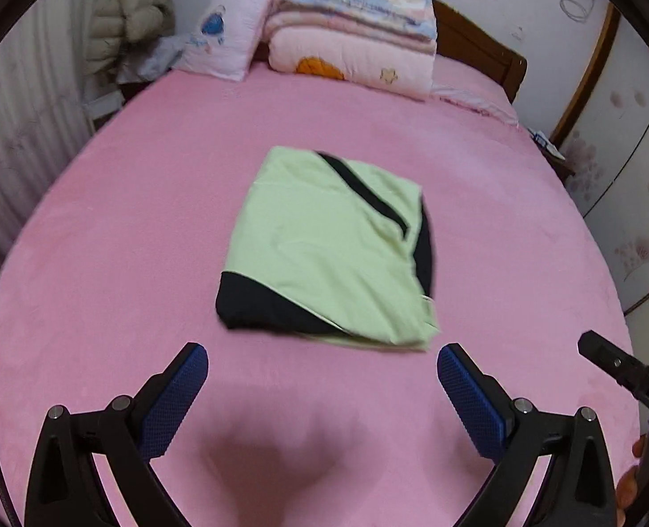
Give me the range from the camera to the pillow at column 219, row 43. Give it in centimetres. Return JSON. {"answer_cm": 65.7}
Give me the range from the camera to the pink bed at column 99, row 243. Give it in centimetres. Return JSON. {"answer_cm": 32.8}
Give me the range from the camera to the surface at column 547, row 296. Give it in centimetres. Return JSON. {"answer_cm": 43.1}
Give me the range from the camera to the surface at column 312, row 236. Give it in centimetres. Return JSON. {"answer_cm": 33.4}
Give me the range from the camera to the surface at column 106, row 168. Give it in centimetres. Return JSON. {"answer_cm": 42.4}
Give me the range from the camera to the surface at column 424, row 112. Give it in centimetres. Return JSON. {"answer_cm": 81.7}
